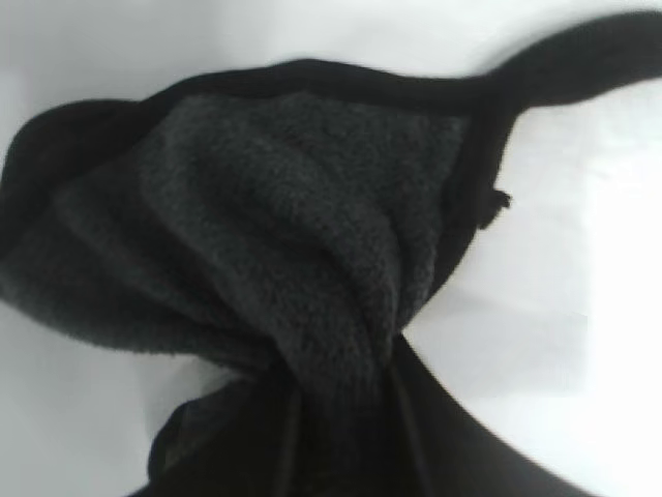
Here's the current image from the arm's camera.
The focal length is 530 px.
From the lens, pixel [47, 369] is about 17 centimeters away.
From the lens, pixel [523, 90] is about 13 centimeters away.
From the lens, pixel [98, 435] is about 17 centimeters away.
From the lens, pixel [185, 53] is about 15 centimeters away.
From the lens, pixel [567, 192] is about 14 centimeters away.
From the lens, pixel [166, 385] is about 16 centimeters away.
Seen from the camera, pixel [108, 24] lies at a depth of 15 centimeters.
